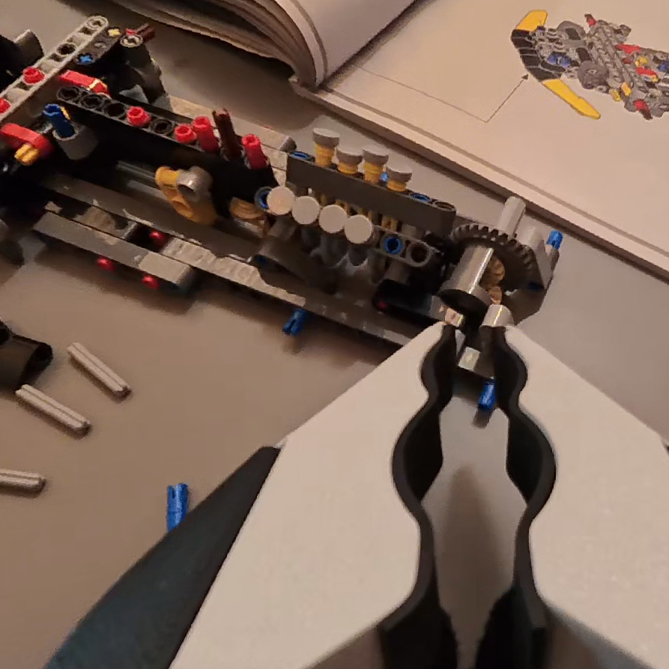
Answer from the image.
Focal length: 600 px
Comparing the point at (126, 583) with the point at (459, 335), the nearer to the camera is the point at (126, 583).
Ranking the point at (377, 216) and the point at (175, 540) by depth, the farther comes out as the point at (377, 216).
From the viewpoint of this photo, the point at (551, 604) is 64 millimetres away.
The direct distance between the point at (551, 604) and the point at (377, 216) works out to 146 millimetres.
A straight line from the point at (373, 304) to the point at (628, 204) would be 104 millimetres long.
The point at (628, 204) has a depth from the camera of 210 millimetres.
The estimated depth of the point at (373, 304) from the camera is 198 millimetres.
Measured in 3D, the distance from the point at (175, 540) to the point at (459, 335) is 112 millimetres.
